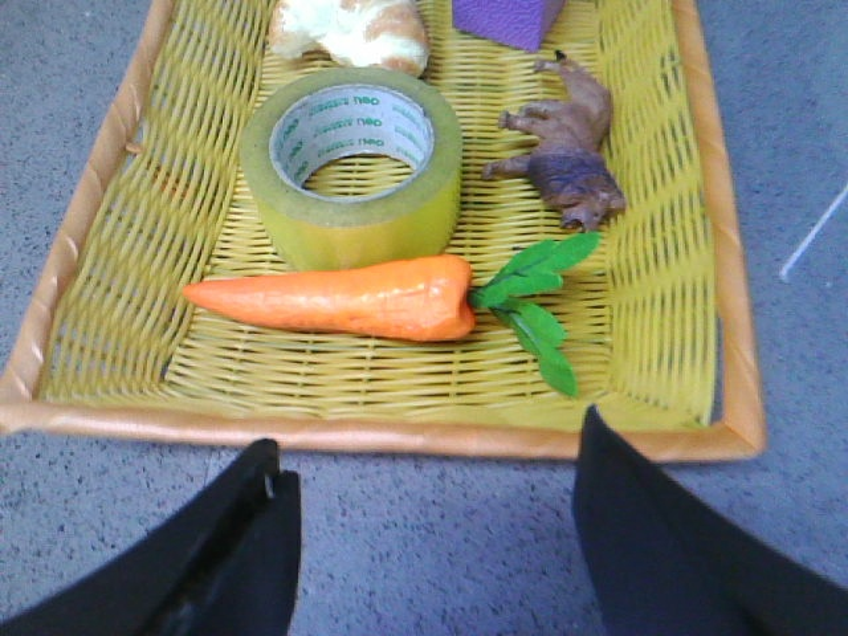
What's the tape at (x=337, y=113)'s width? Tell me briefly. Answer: 0.104 m or so.
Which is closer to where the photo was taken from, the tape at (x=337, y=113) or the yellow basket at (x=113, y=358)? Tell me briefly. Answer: Pretty sure it's the yellow basket.
